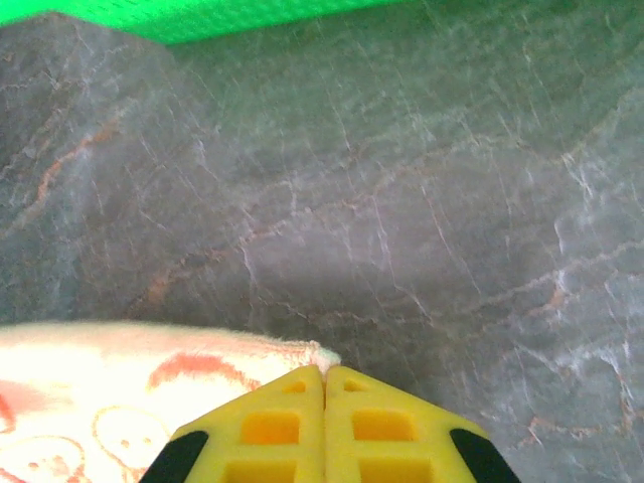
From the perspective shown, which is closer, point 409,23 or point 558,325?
point 558,325

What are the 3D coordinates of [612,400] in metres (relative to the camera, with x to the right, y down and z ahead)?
(0.103, 0.059, 0.141)

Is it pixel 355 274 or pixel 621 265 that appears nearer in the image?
pixel 621 265

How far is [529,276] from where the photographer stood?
151 millimetres

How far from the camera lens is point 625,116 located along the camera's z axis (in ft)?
0.46

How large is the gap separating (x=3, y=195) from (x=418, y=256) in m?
0.28

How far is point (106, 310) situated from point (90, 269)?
0.03 metres

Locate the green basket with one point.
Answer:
(151,18)

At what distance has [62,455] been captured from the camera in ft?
0.64

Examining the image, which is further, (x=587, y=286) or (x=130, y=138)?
(x=130, y=138)

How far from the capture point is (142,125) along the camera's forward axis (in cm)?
22.2

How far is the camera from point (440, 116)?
16.3cm

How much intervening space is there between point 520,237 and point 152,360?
152 millimetres

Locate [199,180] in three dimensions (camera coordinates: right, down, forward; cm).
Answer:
(-6.7, -3.0, 20.7)

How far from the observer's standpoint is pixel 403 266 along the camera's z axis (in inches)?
6.63

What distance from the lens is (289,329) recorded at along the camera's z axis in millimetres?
188

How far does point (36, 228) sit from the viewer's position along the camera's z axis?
255 mm

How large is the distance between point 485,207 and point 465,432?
111mm
